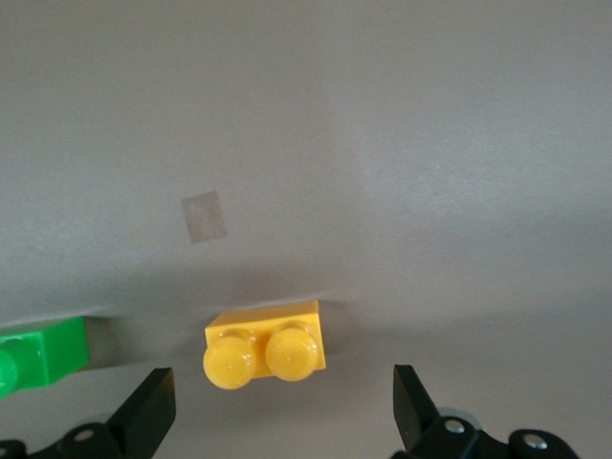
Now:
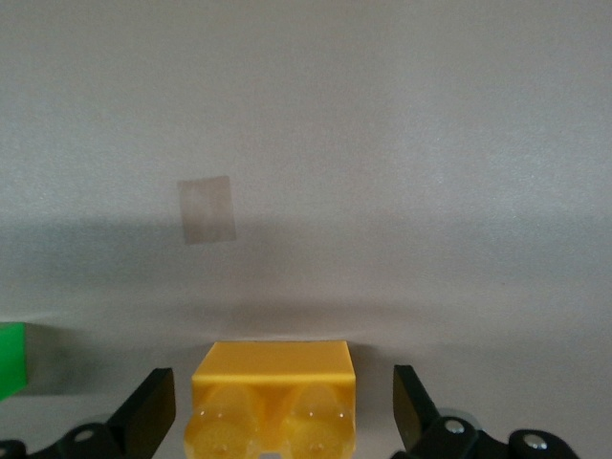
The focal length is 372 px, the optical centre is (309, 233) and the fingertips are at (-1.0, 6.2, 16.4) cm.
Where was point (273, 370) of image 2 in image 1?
[261, 319]
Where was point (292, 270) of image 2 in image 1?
[271, 252]
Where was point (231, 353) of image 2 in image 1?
[233, 315]
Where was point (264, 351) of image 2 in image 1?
[256, 312]
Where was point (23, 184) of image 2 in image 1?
[73, 216]
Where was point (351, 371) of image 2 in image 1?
[316, 312]
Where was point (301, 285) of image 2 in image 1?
[279, 263]
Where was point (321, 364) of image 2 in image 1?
[296, 312]
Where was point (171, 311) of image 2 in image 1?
[187, 294]
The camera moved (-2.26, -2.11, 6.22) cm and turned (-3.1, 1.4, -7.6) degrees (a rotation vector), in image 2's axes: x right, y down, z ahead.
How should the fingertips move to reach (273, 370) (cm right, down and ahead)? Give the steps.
In image 1: (261, 319)
Lens distortion: small
Without the rotation = (261, 319) rotated by (3.1, -1.4, 7.6) degrees = (243, 291)
Parallax in y = 291 - 370 = -79 px
Pixels from centre = 291 - 233 = 58 px
Depth = (focal length * move down - pixels from centre * move ahead) / parallax = (372 * (-2.11) - 58 * 6.22) / (-79) = (-784.92 - 360.76) / (-79) = -1145.68 / (-79) = 14.5 cm
Right of the camera = (x - centre x) * depth / focal length = (273 - 309) * 14.5 / 372 = -1.4 cm
Down from the camera = (y - centre y) * depth / focal length = (370 - 233) * 14.5 / 372 = 5.3 cm
Offset = (right, down, depth) - fingertips = (-1.4, 5.3, 14.5) - (-1.0, 6.2, 16.4) = (-0.4, -0.9, -1.9) cm
Between the fingers? yes
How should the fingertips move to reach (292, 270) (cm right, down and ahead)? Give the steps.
In image 1: (271, 252)
Lens distortion: small
Without the rotation = (271, 252) rotated by (3.1, -1.4, 7.6) degrees = (261, 226)
Parallax in y = 226 - 270 = -44 px
Pixels from centre = 226 - 233 = -7 px
Depth = (focal length * move down - pixels from centre * move ahead) / parallax = (372 * (-2.11) - (-7) * 6.22) / (-44) = (-784.92 - (-43.54)) / (-44) = -741.38 / (-44) = 16.8 cm
Right of the camera = (x - centre x) * depth / focal length = (292 - 309) * 16.8 / 372 = -0.8 cm
Down from the camera = (y - centre y) * depth / focal length = (270 - 233) * 16.8 / 372 = 1.7 cm
Offset = (right, down, depth) - fingertips = (-0.8, 1.7, 16.8) - (-1.0, 6.2, 16.4) = (0.2, -4.5, 0.4) cm
Between the fingers? no
